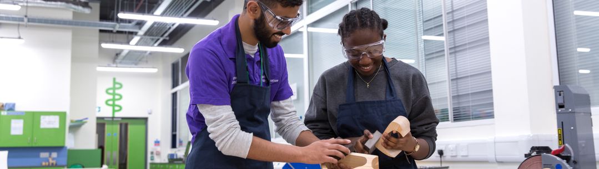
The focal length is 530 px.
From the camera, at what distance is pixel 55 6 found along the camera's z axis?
10.3m

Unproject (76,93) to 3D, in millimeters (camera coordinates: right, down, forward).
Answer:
(-5037, 200, 11969)

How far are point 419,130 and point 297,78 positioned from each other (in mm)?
6144

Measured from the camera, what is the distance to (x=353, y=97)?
5.68 ft

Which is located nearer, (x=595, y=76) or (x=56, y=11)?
(x=595, y=76)

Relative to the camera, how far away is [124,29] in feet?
38.4

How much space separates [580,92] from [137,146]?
13.9m

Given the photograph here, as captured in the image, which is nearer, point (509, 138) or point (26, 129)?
point (509, 138)

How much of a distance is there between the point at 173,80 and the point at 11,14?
5.02m

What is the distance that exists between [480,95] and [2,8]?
822cm

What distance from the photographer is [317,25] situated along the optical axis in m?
7.23

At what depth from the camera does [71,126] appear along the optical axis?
11.8m

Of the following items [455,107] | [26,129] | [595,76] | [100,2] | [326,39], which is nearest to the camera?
[595,76]

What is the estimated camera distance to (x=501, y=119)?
157 inches

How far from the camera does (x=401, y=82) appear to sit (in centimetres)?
171

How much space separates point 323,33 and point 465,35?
2673 mm

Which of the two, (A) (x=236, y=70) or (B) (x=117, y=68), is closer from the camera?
(A) (x=236, y=70)

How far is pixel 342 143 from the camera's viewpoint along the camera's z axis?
1498 millimetres

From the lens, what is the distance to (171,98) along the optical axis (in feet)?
48.6

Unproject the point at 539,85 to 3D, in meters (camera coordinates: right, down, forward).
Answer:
(1.74, 0.00, 3.84)

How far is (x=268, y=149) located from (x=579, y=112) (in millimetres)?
2020

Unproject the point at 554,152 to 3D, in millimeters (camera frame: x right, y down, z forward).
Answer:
(1351, 359, 2812)

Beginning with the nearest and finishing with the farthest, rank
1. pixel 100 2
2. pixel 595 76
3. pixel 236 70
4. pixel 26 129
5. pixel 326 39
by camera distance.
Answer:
pixel 236 70 < pixel 595 76 < pixel 326 39 < pixel 26 129 < pixel 100 2
